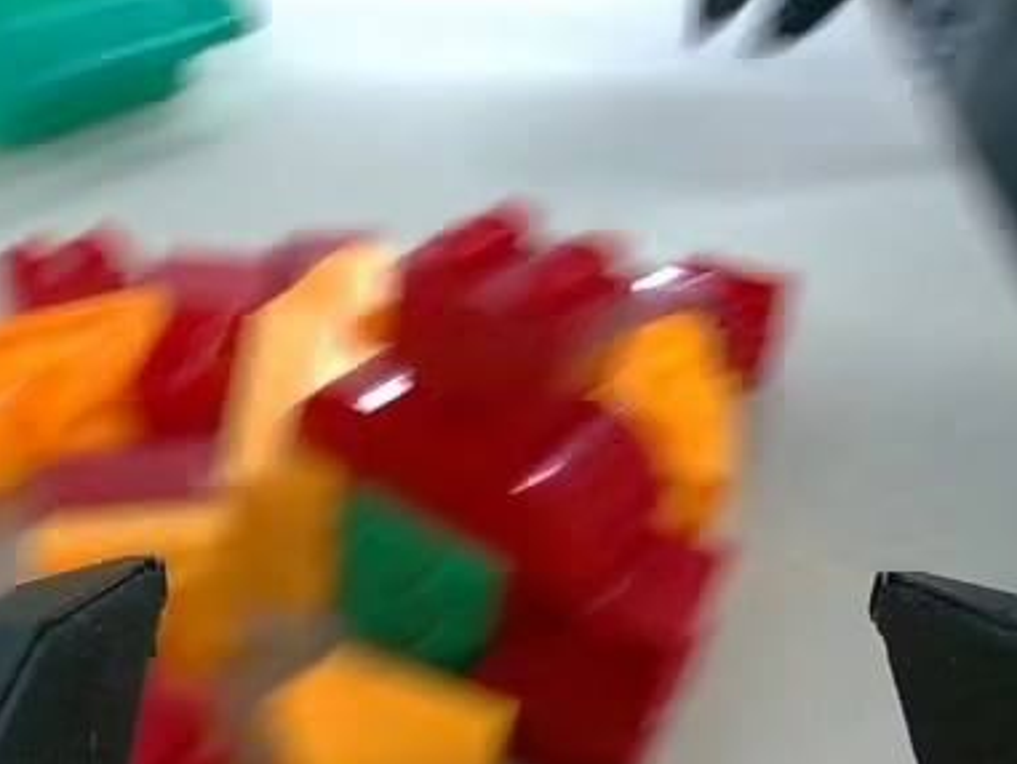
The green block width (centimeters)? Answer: 2.9 cm
